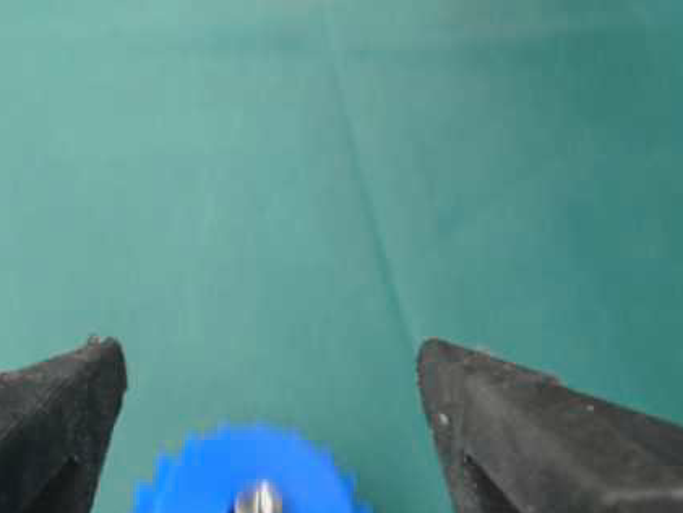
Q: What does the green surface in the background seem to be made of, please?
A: It seems to be made of fabric.
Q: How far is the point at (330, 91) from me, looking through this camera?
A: 39.1 centimetres
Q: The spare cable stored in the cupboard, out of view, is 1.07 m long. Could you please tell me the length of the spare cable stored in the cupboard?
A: The spare cable is 1.07 m long.
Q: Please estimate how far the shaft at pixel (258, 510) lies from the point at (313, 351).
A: 8.7 centimetres
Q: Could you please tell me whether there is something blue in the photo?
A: Yes, there is a blue object at the bottom of the photo.
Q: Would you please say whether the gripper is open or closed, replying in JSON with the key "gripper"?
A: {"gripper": "open"}
